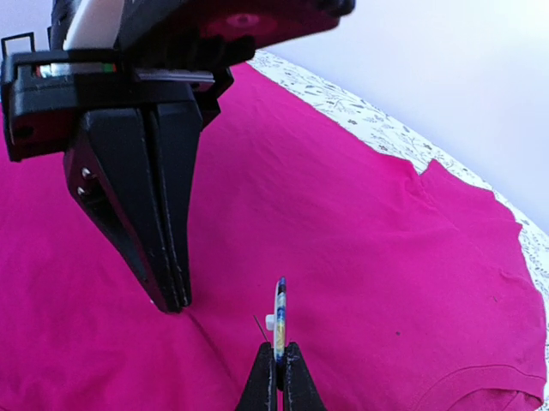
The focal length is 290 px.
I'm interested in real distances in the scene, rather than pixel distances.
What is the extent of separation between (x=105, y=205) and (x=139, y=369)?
0.084 metres

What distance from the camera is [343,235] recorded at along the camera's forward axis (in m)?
0.235

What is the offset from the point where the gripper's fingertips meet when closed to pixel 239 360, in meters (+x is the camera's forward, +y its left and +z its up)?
(0.047, 0.021, -0.031)

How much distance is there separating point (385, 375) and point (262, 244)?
0.122m

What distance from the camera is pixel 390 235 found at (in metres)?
0.247

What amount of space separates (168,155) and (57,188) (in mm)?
173

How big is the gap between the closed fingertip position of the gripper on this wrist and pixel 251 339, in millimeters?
64

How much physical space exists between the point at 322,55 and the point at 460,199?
0.448m

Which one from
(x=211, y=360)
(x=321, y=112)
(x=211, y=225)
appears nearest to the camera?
(x=211, y=360)

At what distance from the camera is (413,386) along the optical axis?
143 millimetres

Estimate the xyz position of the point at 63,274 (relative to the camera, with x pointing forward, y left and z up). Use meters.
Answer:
(0.147, 0.133, -0.044)

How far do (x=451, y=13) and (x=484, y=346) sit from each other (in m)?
0.517

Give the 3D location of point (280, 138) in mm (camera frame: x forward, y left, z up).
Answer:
(333, -5, 76)

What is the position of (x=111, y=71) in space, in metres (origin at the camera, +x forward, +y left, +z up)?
(0.084, 0.057, 0.046)

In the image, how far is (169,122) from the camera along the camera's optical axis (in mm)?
97

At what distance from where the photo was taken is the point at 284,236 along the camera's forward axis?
0.218 m

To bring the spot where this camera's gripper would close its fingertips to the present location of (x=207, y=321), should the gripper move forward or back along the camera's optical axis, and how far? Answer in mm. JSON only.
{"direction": "forward", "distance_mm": 60}

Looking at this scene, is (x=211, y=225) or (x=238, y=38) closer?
(x=238, y=38)

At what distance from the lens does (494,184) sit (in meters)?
0.426

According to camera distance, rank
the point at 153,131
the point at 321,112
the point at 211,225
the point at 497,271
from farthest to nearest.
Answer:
the point at 321,112, the point at 497,271, the point at 211,225, the point at 153,131

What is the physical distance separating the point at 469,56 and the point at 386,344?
491 mm

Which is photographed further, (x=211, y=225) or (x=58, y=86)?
(x=211, y=225)

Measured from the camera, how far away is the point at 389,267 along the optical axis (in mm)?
218

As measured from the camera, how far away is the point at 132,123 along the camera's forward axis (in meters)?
0.087

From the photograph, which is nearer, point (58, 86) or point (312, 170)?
point (58, 86)

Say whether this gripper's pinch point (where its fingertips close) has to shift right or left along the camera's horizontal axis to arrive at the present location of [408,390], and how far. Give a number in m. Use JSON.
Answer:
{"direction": "right", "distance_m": 0.080}

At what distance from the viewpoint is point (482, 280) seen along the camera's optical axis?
228 millimetres
